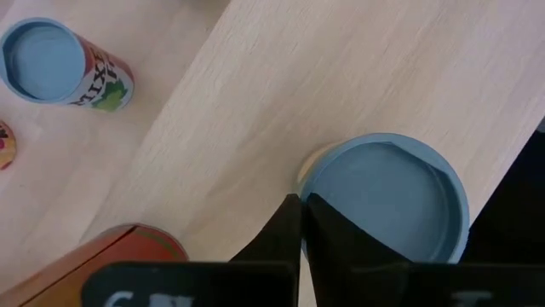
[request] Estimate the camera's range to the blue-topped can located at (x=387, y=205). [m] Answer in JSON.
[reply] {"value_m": 0.116}
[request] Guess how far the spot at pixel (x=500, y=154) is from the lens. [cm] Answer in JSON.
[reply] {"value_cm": 17.2}
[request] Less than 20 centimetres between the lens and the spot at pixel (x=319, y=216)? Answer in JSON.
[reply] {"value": true}
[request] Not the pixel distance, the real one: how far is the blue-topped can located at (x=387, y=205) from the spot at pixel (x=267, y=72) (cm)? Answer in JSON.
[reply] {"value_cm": 9.7}
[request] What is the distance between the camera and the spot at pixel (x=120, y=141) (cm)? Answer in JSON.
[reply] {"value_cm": 29.9}
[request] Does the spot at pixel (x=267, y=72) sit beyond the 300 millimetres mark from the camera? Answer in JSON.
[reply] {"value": false}
